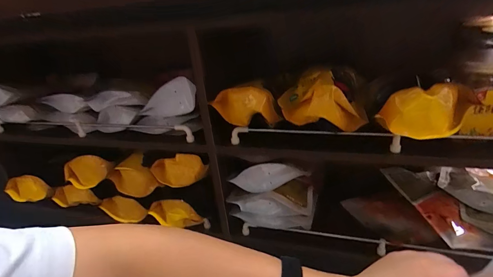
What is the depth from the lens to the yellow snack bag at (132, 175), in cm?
60.0
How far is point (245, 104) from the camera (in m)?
0.449
